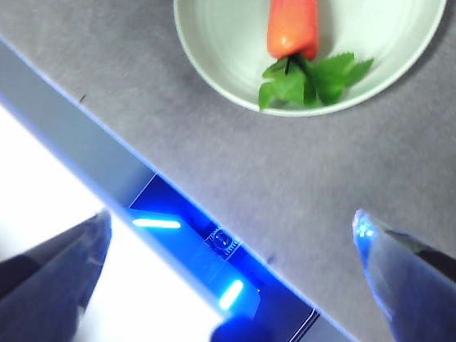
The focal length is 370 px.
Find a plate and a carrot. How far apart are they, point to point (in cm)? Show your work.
Plate: at (380, 0), depth ≈ 28.0 cm
Carrot: at (292, 15), depth ≈ 26.0 cm
Difference in the image plane ≈ 7.1 cm
Depth difference = 28.0 − 26.0 = 2.0 cm
Total distance = √(difference in the image plane² + depth difference²) = √(7.1² + 2.0²) = 7.4 cm
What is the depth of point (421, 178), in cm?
26.3
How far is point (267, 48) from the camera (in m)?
0.299
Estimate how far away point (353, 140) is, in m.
0.277
